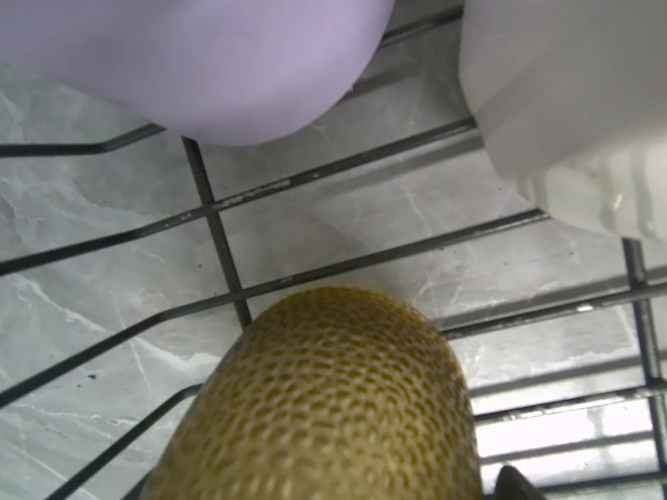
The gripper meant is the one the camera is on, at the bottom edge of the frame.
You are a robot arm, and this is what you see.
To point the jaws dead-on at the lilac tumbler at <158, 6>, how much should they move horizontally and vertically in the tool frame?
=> left by 0.8 inches, up by 3.6 inches
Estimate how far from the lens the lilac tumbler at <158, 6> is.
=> 1.9 inches
